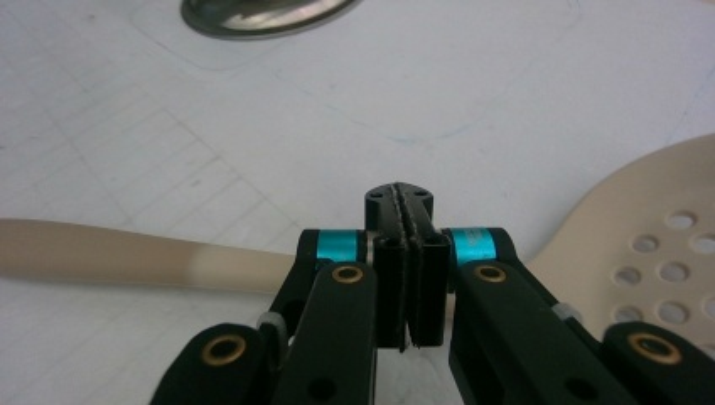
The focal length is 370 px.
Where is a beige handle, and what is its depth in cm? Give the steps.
Position in the image: (53, 250)
Edge pixels: (144, 283), (146, 237)
Apparent size = √((146 − 144)² + (283 − 237)²) = 46 px
Actual size ≈ 1.7 cm
Distance = focal length × actual size ÷ apparent size = 370 × 1.7 ÷ 46 = 13.7 cm
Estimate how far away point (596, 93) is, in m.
0.175
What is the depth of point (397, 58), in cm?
20.9
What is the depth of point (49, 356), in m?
0.125
